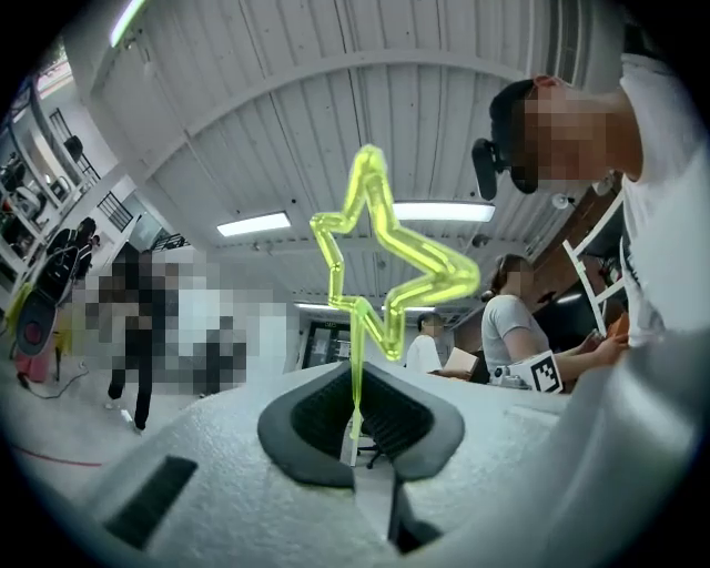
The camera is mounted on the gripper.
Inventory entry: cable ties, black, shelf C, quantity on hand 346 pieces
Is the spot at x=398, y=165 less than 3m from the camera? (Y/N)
Y

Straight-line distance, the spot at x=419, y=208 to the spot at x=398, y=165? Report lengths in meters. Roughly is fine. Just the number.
0.5

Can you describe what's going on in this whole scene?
A gripper is holding up a translucent yellow-green object in a bright indoor workspace with a white ribbed ceiling and strip lights. A person in a dark cap leans in from the right, and others are further back. The left side has equipment and a large pixelated area.

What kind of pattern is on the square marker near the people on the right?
It has a blocky black-and-white pattern, like a printed tracking tag.

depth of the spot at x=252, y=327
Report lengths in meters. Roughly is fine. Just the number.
3.5

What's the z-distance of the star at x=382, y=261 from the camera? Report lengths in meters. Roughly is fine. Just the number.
3.0

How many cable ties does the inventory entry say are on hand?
346 pieces

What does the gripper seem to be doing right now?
Holding up a thin, see-through item

